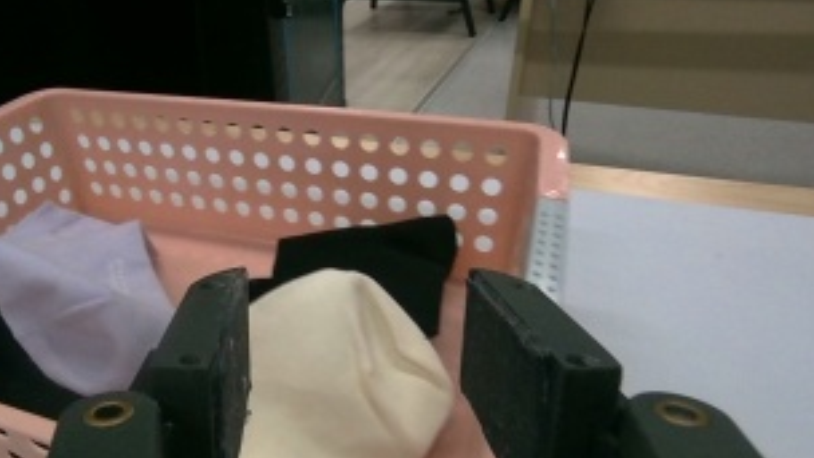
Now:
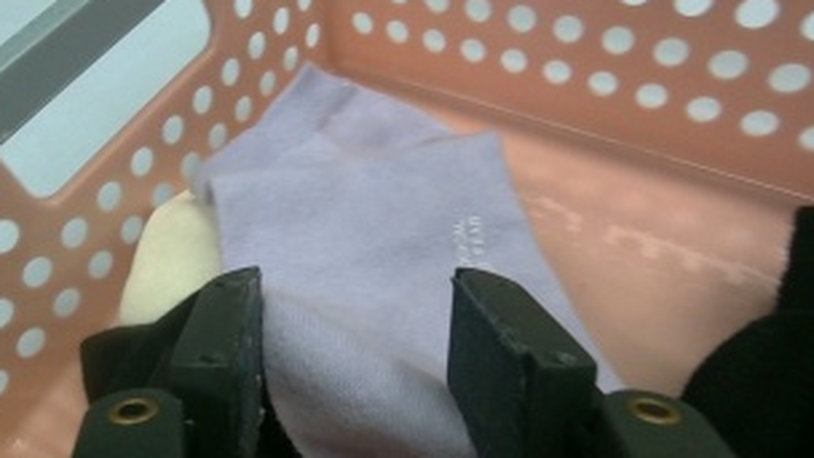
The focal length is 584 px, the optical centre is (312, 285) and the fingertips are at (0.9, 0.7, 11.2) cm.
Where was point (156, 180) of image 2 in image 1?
out of view
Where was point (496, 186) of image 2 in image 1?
[136, 245]
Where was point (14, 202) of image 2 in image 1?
out of view
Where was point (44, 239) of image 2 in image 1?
out of view
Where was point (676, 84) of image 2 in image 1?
[254, 201]
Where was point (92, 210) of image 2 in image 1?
out of view
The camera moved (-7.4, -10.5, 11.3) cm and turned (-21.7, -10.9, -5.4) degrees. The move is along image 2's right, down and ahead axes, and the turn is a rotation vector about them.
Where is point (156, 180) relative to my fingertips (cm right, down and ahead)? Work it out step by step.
Same point in image 1: out of view, so can't triangulate
Estimated depth: about 18.0 cm
Right of the camera = (x - centre x) * depth / focal length = (156 - 312) * 18.0 / 584 = -4.8 cm
Down from the camera = (y - centre y) * depth / focal length = (180 - 285) * 18.0 / 584 = -3.2 cm
From the fingertips = (right, down, depth) - fingertips = (-4.8, -3.2, 18.0) - (0.9, 0.7, 11.2) = (-5.7, -3.9, 6.8) cm
Between the fingers? no
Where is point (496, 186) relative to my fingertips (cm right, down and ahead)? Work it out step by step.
Same point in image 1: (136, 245)
Lens distortion: small
With the camera's turn undone = (136, 245) rotated by (21.7, 10.9, 5.4) degrees = (256, -2)
Shift in x = 256 - 496 = -240 px
Pixels from centre = 256 - 312 = -56 px
Depth = (focal length * move right - pixels from centre * move ahead) / shift = (584 * (-7.4) - (-56) * 11.3) / (-240) = (-4321.6 - (-632.8)) / (-240) = -3688.8 / (-240) = 15.4 cm
Right of the camera = (x - centre x) * depth / focal length = (496 - 312) * 15.4 / 584 = 4.9 cm
Down from the camera = (y - centre y) * depth / focal length = (186 - 285) * 15.4 / 584 = -2.6 cm
From the fingertips = (right, down, depth) - fingertips = (4.9, -2.6, 15.4) - (0.9, 0.7, 11.2) = (4.0, -3.3, 4.2) cm
Between the fingers? no
